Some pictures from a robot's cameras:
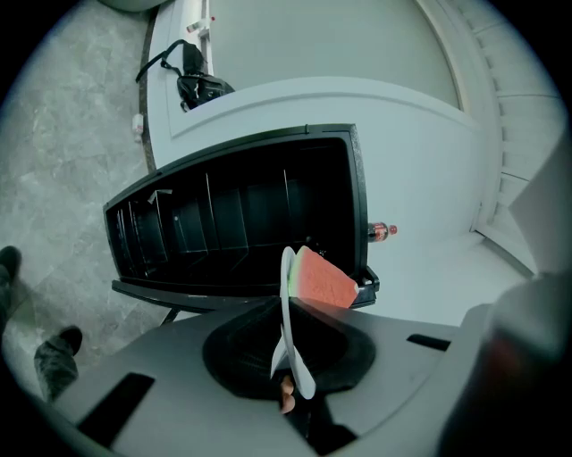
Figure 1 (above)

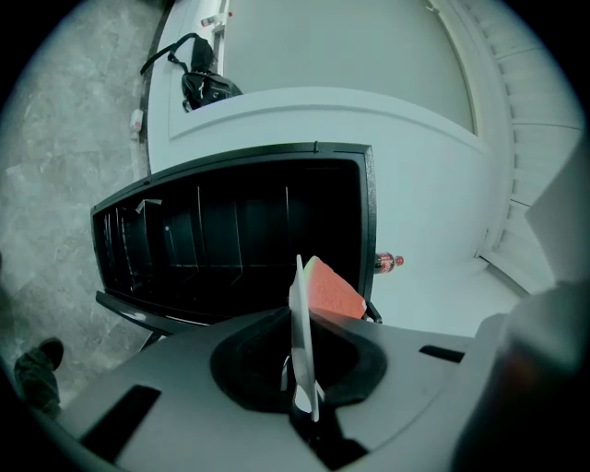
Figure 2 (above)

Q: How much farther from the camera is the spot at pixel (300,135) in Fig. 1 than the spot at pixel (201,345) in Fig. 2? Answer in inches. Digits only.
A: 9
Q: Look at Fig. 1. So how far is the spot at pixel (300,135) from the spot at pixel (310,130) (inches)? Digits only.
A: 1
